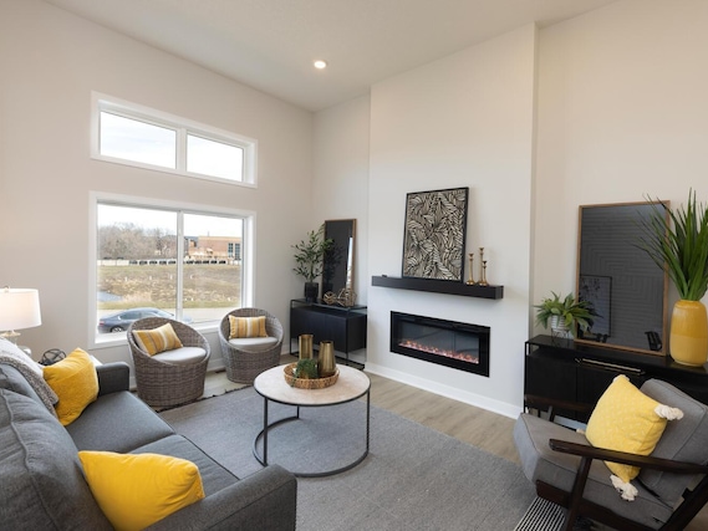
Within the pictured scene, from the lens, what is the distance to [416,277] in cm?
411

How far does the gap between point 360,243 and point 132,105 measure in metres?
3.14

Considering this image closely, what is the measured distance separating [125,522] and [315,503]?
133 centimetres

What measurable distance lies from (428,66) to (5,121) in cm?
418

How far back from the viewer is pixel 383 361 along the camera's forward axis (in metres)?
4.53

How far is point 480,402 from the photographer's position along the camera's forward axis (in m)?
3.70

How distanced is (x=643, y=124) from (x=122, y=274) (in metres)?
5.22

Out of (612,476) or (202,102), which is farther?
(202,102)

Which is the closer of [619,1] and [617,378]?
[617,378]

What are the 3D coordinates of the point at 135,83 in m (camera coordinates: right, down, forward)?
(-2.38, -1.97, 3.80)

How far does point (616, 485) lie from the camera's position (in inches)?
71.3

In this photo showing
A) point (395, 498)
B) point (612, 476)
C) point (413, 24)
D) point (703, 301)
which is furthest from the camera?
point (413, 24)

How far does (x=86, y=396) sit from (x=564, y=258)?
3935 mm

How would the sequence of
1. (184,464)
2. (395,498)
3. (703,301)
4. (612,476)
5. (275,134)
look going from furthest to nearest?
(275,134), (703,301), (395,498), (612,476), (184,464)

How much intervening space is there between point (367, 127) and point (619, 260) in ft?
11.2

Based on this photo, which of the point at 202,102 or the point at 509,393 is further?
the point at 202,102

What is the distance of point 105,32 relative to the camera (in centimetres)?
357

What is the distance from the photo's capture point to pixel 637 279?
2978 millimetres

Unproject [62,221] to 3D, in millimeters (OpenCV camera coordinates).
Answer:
(-2801, -418, 3353)

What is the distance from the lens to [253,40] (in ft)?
12.3

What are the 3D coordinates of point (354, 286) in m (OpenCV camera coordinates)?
(-0.01, 0.30, 5.12)

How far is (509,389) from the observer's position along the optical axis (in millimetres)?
3543

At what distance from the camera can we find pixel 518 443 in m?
2.29
